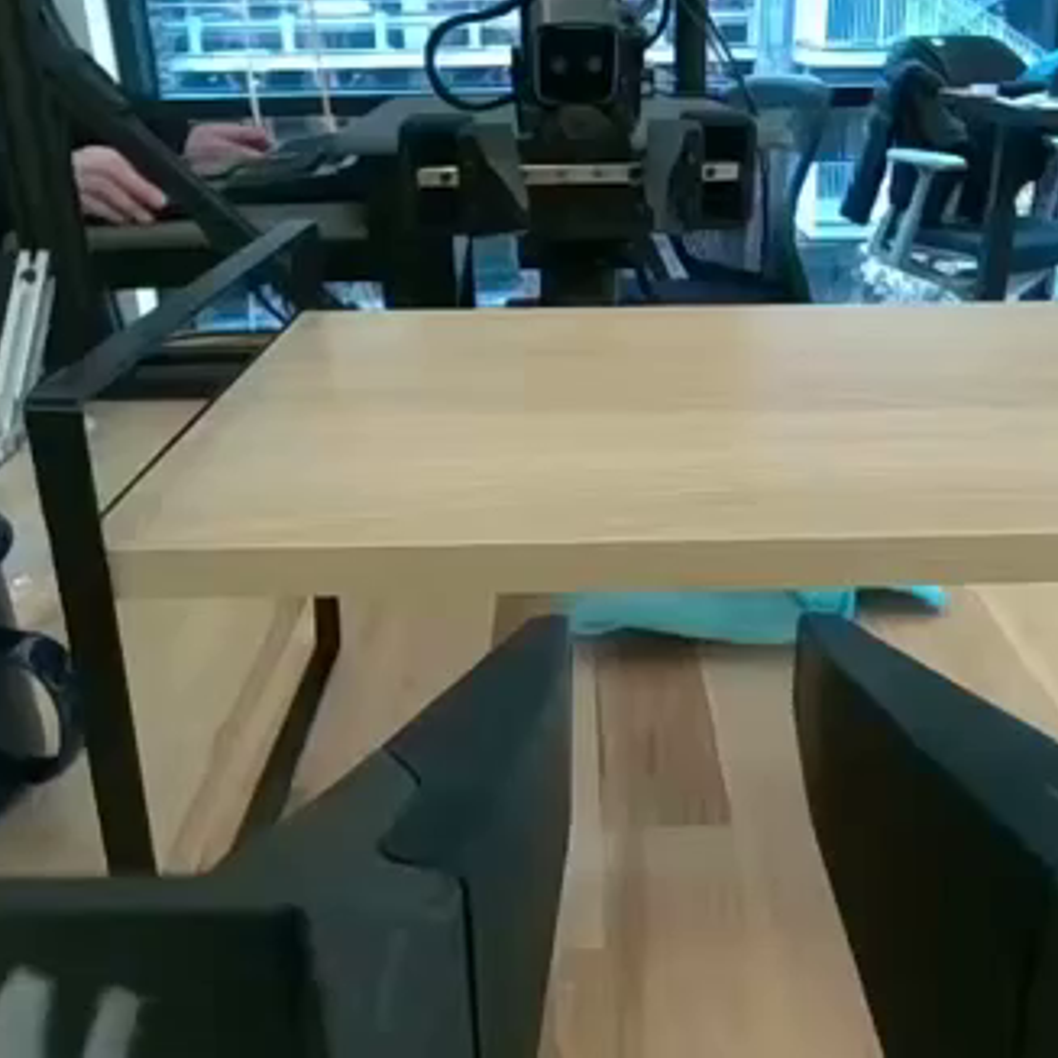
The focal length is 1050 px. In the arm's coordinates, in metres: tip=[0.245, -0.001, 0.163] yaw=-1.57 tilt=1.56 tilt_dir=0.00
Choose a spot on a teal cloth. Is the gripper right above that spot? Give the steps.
Teal cloth: at (745, 619)
Where the gripper would land: (680, 964)
Gap right in the picture ≈ 0.052 m
Gap up in the picture ≈ 0.292 m
Picture right, in the arm's axes = (cos(yaw), sin(yaw)) = (cos(-1.57), sin(-1.57)) = (0.001, -1.000)
Picture up, in the arm's axes = (-sin(yaw), cos(yaw)) = (1.000, 0.001)
Move = gap right × picture right + gap up × picture up = 0.052 × (0.001, -1.000) + 0.292 × (1.000, 0.001) = (0.292, -0.052) m
Goal = tip + move = (0.245, -0.001) + (0.292, -0.052) = (0.537, -0.053) m
Distance to move = √(0.292² + (-0.052)²) = 0.297 m
Lined up (within 0.02 m)? 0.297 ≥ 0.02, so no
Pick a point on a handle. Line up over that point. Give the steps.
Handle: at (27, 651)
Where the gripper would land: (680, 964)
Gap right in the picture ≈ -0.191 m
Gap up in the picture ≈ 0.194 m
Picture right, in the arm's axes = (cos(yaw), sin(yaw)) = (cos(-1.57), sin(-1.57)) = (0.001, -1.000)
Picture up, in the arm's axes = (-sin(yaw), cos(yaw)) = (1.000, 0.001)
Move = gap right × picture right + gap up × picture up = -0.191 × (0.001, -1.000) + 0.194 × (1.000, 0.001) = (0.194, 0.191) m
Goal = tip + move = (0.245, -0.001) + (0.194, 0.191) = (0.439, 0.190) m
Distance to move = √(0.194² + 0.191²) = 0.272 m
Lined up before the move (within 0.02 m)? 0.272 ≥ 0.02, so no
